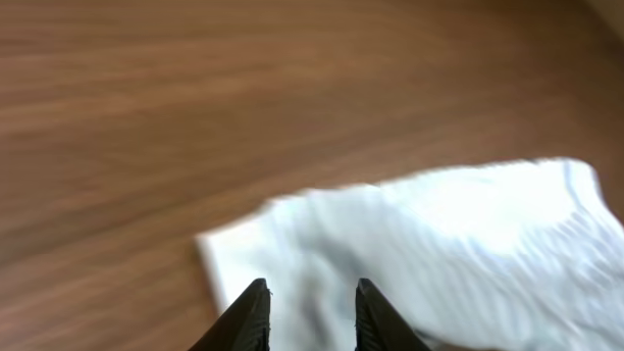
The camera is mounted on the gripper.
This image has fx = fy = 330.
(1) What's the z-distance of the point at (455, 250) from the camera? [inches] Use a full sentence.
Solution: Relative to the camera, the point at (455, 250) sits at a depth of 7.6 inches.
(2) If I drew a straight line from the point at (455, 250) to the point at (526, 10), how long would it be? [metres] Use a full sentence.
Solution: The estimated distance from the point at (526, 10) to the point at (455, 250) is 0.388 metres.
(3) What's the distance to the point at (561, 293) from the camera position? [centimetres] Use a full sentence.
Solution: The range from the camera to the point at (561, 293) is 21.2 centimetres.
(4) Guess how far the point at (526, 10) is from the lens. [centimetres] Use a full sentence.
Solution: Relative to the camera, the point at (526, 10) sits at a depth of 41.6 centimetres.
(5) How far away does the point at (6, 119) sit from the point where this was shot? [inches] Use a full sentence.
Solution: The point at (6, 119) appears at a camera distance of 5.3 inches.
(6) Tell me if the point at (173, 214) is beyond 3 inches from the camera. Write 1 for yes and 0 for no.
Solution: 1
